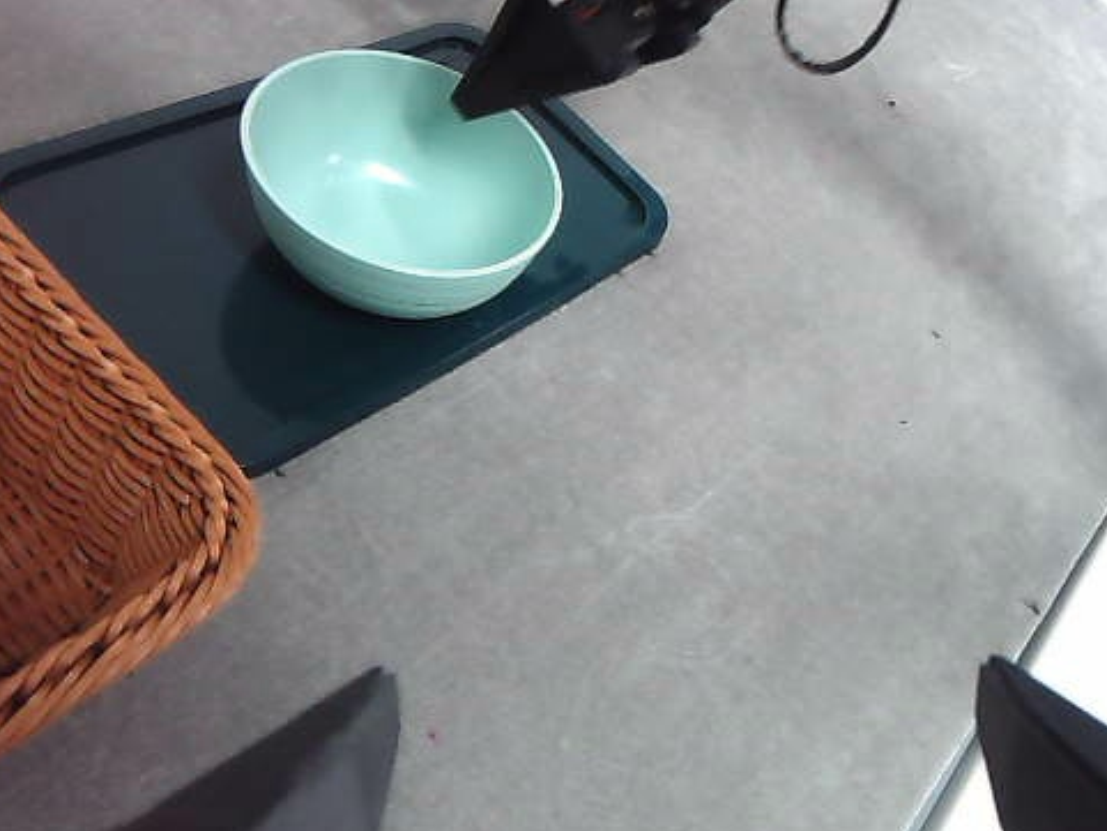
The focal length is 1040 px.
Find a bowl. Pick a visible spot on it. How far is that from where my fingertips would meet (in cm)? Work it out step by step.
Where the fingertips would meet: pixel (700, 692), depth ≈ 12.3 cm
Bowl: pixel (401, 173), depth ≈ 46.9 cm
Forward = object depth − fingertip depth = 46.9 − 12.3 = 34.6 cm
Right of the fingertips ≈ -13.1 cm
Down from the fingertips ≈ -14.9 cm
Straight-line distance = √(forward² + right² + down²) = √(34.6² + (-13.1)² + (-14.9)²) = 39.9 cm
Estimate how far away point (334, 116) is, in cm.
44.2
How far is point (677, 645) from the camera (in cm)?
40.3
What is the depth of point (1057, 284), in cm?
64.5
